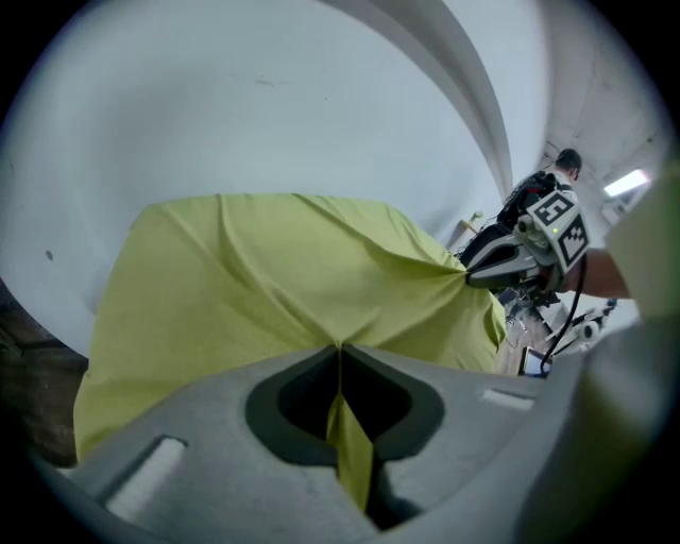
> Could you figure out which of the spot at pixel (264, 311) and the spot at pixel (249, 163) is farther away? Tell me briefly.
The spot at pixel (249, 163), by depth.
> what is distance of the spot at pixel (265, 266) to the camera
Tell me briefly.
I'd say 22.0 centimeters.
> quick q: the spot at pixel (475, 194) under 300 centimeters from the cam? Yes or no?
yes
> Between the spot at pixel (294, 308) and the spot at pixel (442, 202), which is at greater depth? Tell me briefly.
That's the spot at pixel (442, 202).
> Range to the spot at pixel (295, 143)? Tell me briefly.
Somewhere near 39.4 centimeters.
> Please compute the straight-line distance between the spot at pixel (442, 202) and the spot at pixel (265, 266). Tell me briefly.
Just about 126.2 centimeters.
